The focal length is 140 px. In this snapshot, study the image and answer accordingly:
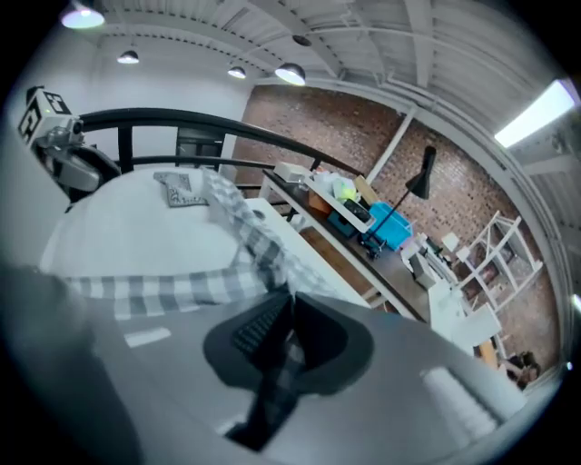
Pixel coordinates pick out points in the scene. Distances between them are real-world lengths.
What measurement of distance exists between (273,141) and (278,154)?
136.52 inches

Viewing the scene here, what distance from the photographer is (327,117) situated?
2.626 meters

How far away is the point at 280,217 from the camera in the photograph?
480 mm

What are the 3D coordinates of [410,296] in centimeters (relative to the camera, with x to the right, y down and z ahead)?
(51.2, 29.9, 44.0)

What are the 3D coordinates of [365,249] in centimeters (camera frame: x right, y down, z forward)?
(33.6, 10.2, 57.6)

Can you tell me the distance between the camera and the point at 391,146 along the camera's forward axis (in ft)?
6.003

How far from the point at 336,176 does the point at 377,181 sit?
7.233 feet

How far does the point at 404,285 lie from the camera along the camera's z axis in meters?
0.482

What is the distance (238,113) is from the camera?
14.970 feet

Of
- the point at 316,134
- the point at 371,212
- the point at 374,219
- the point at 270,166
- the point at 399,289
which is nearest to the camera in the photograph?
the point at 399,289

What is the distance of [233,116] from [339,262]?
6564mm

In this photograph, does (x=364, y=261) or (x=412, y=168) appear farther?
(x=412, y=168)

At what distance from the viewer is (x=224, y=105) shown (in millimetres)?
3986

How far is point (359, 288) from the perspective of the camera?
4.859 feet

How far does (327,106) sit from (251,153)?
3.226m

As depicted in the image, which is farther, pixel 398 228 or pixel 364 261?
pixel 398 228

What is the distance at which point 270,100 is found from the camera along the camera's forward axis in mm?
3699
